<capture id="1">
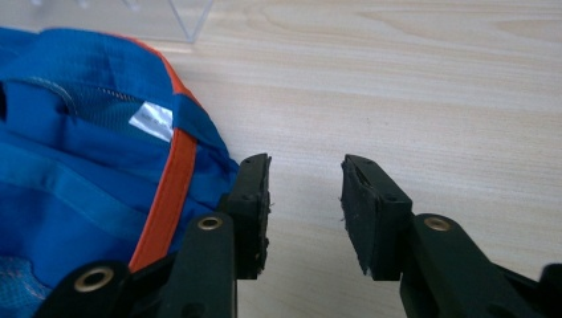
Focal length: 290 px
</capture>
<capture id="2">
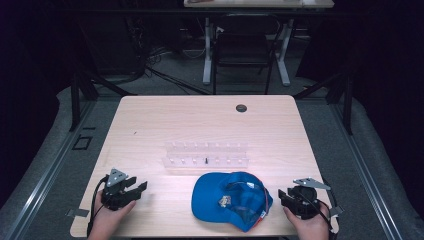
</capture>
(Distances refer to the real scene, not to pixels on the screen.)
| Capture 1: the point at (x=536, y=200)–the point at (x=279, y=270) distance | 12.8 cm. |
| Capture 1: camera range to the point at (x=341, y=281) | 13.2 cm. |
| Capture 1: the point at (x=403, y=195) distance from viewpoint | 7.4 cm. |
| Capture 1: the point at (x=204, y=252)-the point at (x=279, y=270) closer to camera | The point at (x=204, y=252). |
